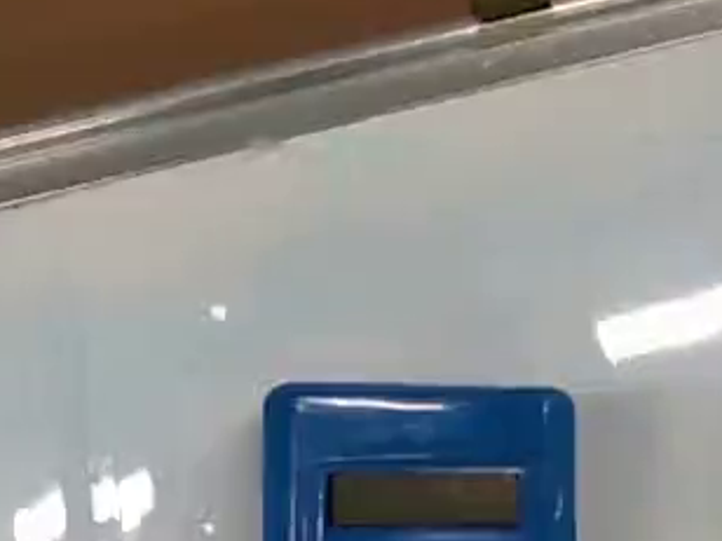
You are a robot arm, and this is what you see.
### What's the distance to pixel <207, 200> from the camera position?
roughly 0.198 meters

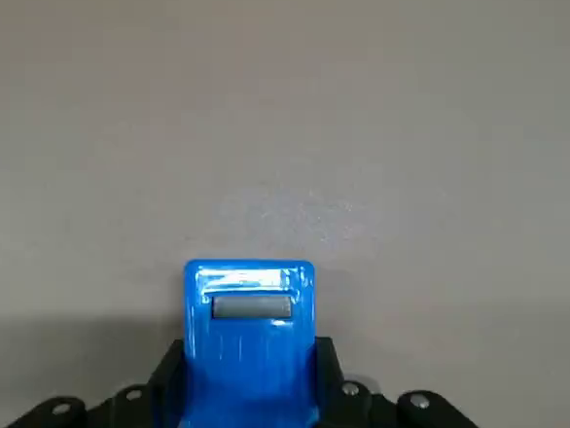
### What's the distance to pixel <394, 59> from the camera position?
roughly 0.201 meters

